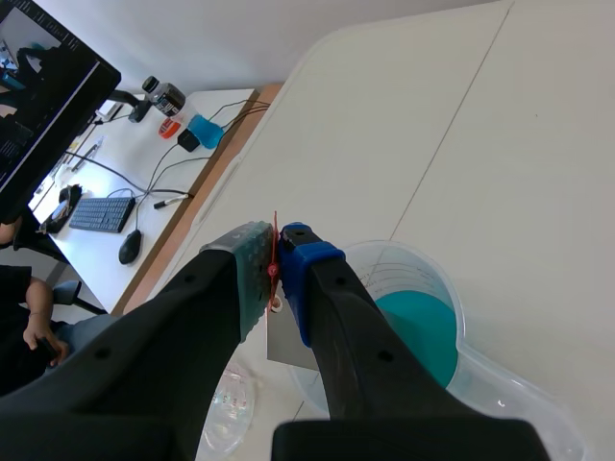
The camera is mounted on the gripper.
The distance from the camera to the keyboard @ 102,214 exceeds that to pixel 364,336 by 112.6 cm.
From the lens, pixel 21,246 is about 212.3 cm away.
Measured from the camera, the blue solution @ 415,334 is 23.0 cm away.
Seen from the camera, the orange handle @ 274,260 lies at a depth of 12.7 cm.
